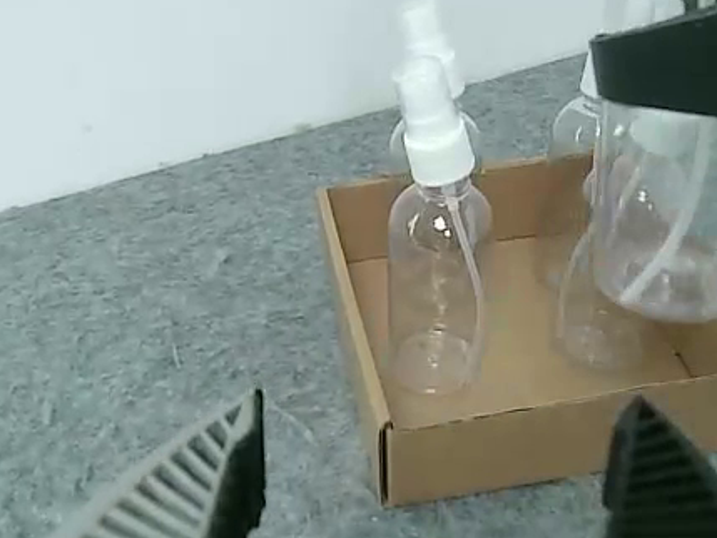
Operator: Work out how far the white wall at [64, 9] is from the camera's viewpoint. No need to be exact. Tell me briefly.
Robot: 43 cm from the camera.
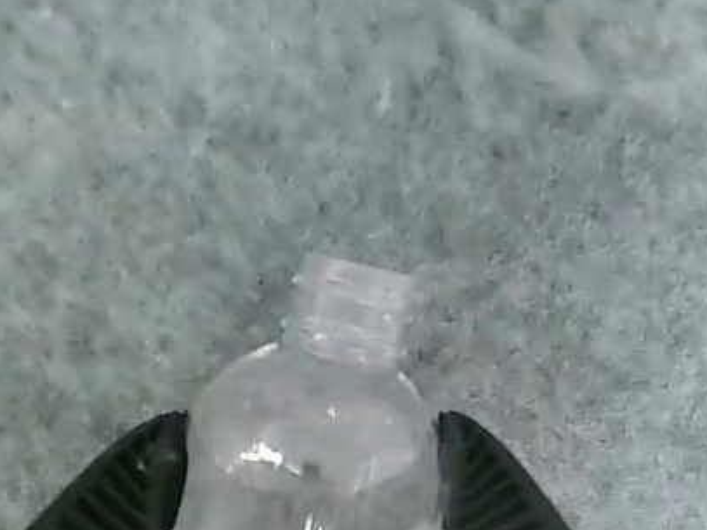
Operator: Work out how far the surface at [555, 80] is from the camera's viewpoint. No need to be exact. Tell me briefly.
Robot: 15 cm from the camera.
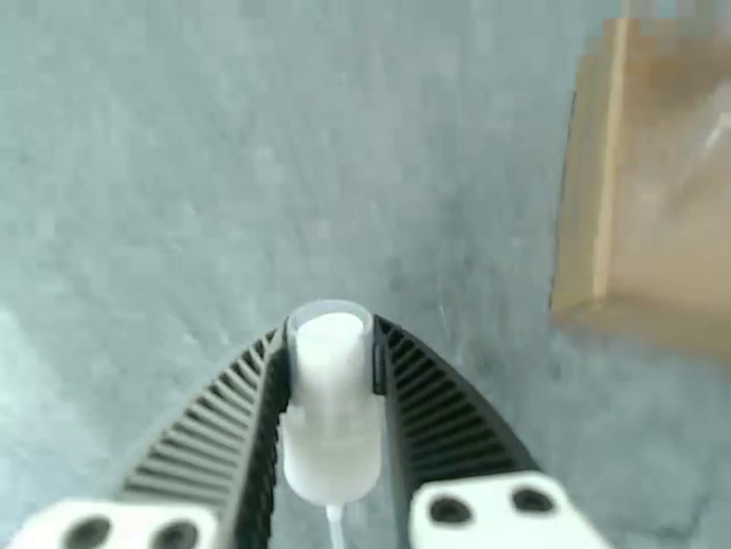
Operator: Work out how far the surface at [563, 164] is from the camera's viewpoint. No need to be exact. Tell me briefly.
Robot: 32 cm from the camera.
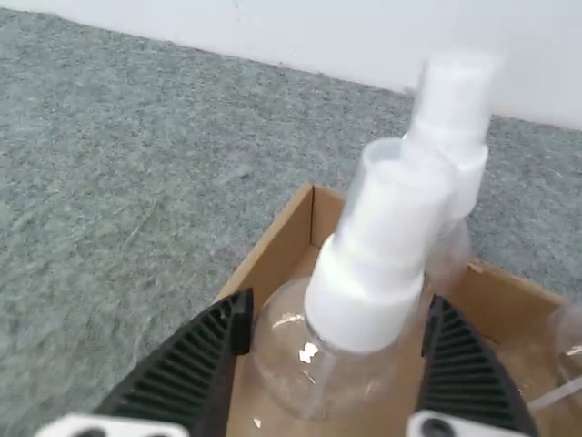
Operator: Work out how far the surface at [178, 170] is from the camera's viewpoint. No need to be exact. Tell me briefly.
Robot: 26 cm from the camera.
